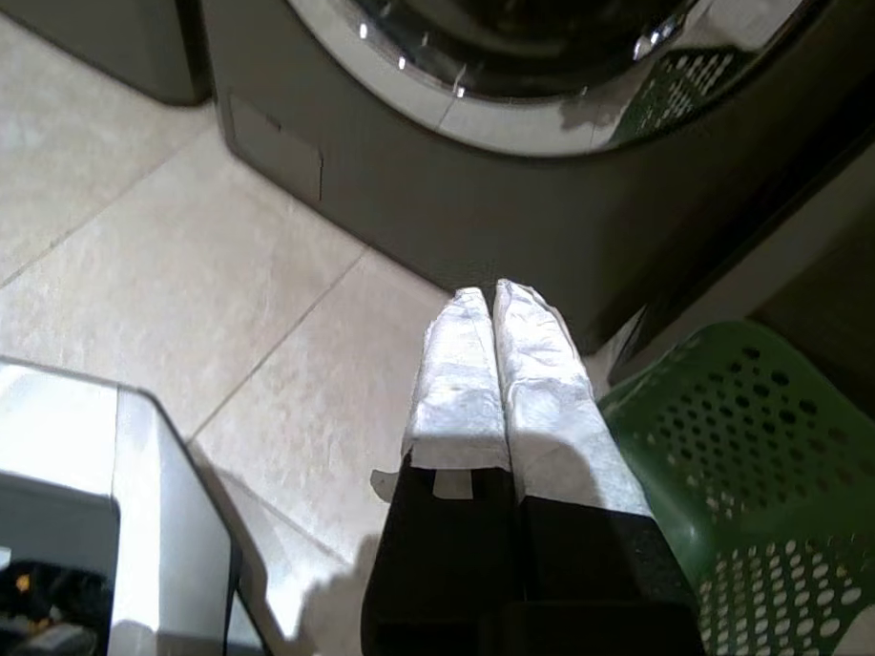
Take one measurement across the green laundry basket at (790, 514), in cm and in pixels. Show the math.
True span: about 30.1 cm
Opposite edges: (708, 327), (842, 633)
Span in pixels = sqrt((842 - 708)^2 + (633 - 327)^2) = 334 px
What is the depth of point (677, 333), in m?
0.743
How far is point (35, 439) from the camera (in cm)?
50.4
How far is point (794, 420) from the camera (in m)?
0.646
